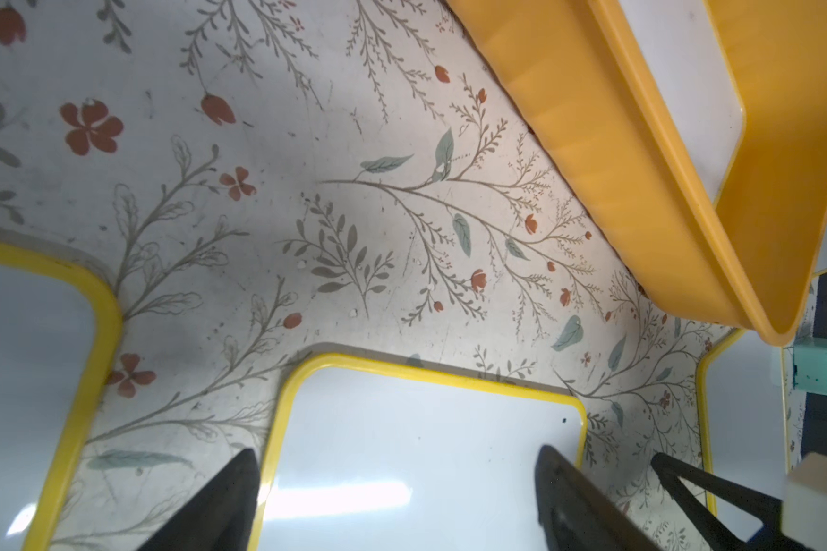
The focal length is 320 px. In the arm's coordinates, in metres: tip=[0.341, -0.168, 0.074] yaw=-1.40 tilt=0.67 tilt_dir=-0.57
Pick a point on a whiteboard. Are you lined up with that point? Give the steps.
Whiteboard: at (399, 475)
Spot straight below the gripper: (335, 400)
Error right in the image ≈ 0.034 m
Error up in the image ≈ -0.041 m
Image right, in the arm's axes = (cos(yaw), sin(yaw)) = (cos(-1.40), sin(-1.40)) = (0.170, -0.985)
Image up, in the arm's axes = (-sin(yaw), cos(yaw)) = (0.985, 0.170)
Move = error right * image right + error up * image up = 0.034 * (0.170, -0.985) + (-0.041) * (0.985, 0.170) = (-0.035, -0.040) m
New position = tip + move = (0.341, -0.168) + (-0.035, -0.040) = (0.306, -0.208) m
Length of the move = sqrt((-0.035)^2 + (-0.040)^2) = 0.053 m
Lined up (within 0.02 m)? 0.053 >= 0.02, so no
